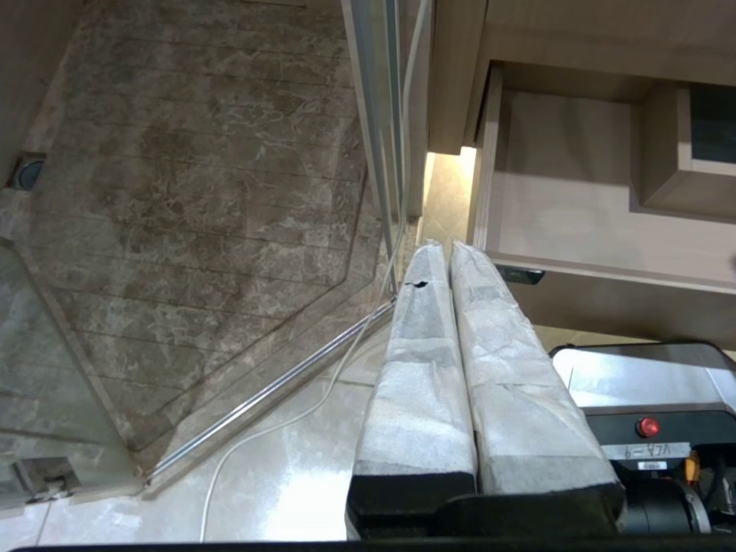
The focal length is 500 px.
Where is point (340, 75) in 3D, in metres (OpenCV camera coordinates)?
(-0.062, -0.451, 1.120)

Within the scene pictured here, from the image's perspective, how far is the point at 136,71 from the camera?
1.192 m

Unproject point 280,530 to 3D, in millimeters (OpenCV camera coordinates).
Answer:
(-149, 438, 849)

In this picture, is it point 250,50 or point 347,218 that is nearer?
point 347,218

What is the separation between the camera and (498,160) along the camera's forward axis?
79.2 cm

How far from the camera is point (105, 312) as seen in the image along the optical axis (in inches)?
39.30

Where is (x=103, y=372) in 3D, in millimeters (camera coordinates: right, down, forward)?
(-499, 184, 959)

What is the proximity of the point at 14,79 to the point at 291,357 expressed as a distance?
0.875 meters

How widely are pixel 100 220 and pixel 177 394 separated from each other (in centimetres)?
41.6

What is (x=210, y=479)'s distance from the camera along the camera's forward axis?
89.8cm

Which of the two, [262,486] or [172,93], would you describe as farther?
[172,93]

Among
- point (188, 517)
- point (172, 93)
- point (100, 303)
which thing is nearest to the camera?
point (188, 517)

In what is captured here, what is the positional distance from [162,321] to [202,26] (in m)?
0.733

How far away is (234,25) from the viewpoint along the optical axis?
4.006ft

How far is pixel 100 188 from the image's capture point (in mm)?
1096

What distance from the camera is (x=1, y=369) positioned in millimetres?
751

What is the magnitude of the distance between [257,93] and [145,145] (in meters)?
0.272

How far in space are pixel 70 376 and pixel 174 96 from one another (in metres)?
0.651

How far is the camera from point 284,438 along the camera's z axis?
915mm

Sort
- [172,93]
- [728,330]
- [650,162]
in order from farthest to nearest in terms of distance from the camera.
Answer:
[172,93] > [650,162] > [728,330]

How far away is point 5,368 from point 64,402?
0.102m

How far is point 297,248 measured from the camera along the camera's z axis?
1016 millimetres

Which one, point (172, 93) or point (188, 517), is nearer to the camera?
point (188, 517)
